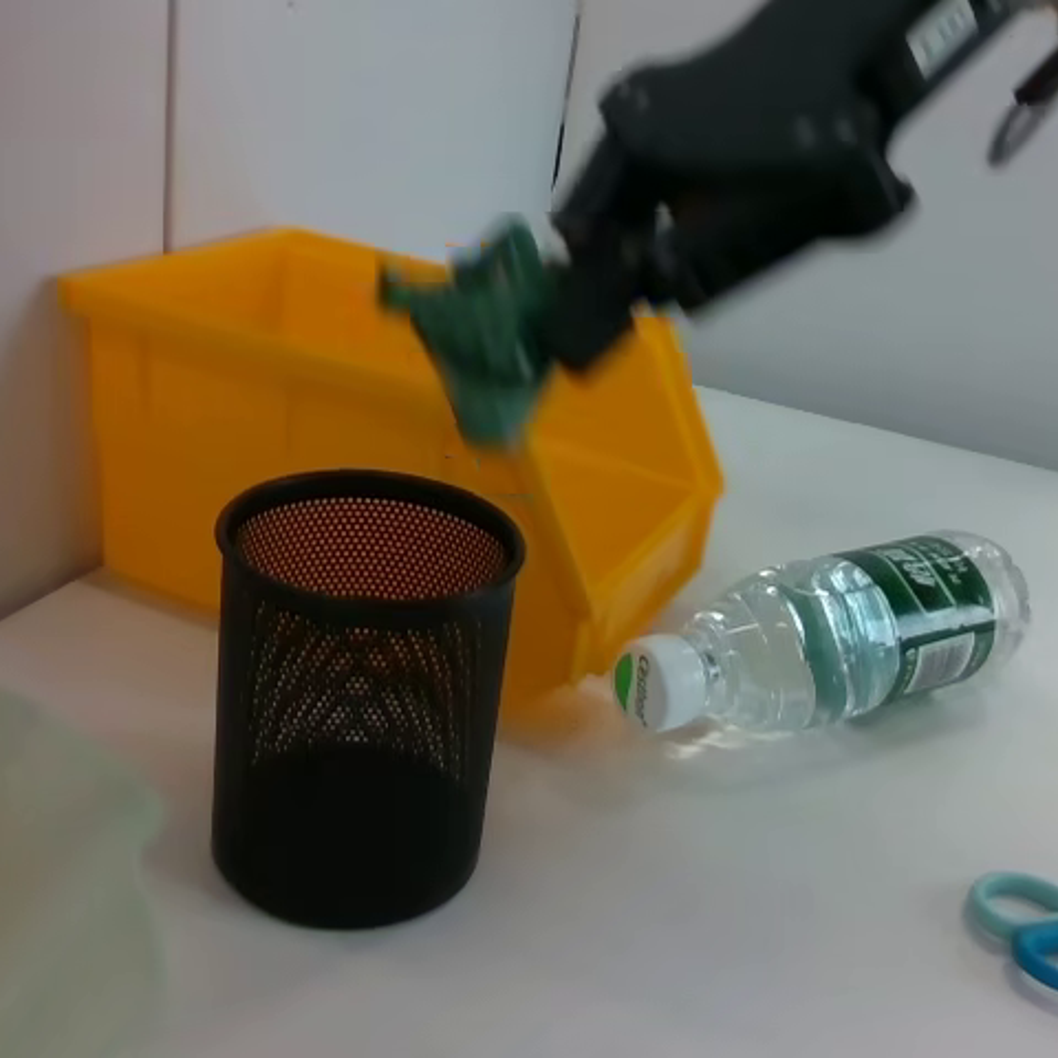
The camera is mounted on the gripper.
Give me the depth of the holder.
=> 34.3 centimetres
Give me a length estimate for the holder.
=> 12.9 centimetres
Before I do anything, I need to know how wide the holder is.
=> 7.6 centimetres
